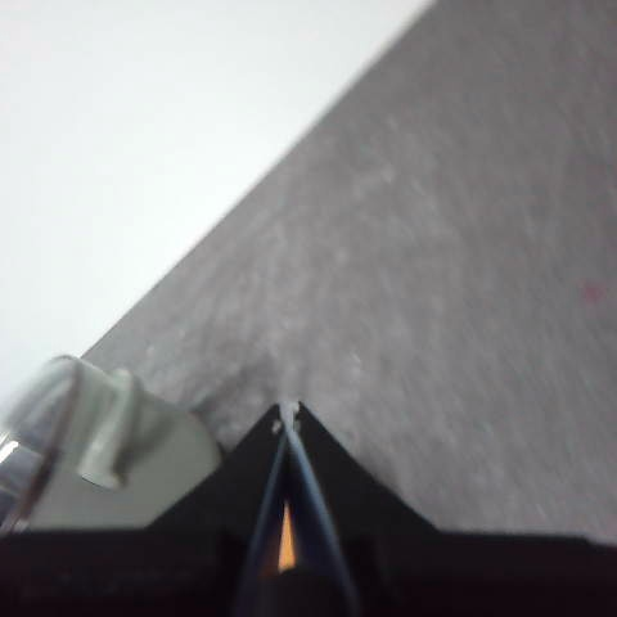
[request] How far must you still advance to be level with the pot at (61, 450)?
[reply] approximately 0.165 meters
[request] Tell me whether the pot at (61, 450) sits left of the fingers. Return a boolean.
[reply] true
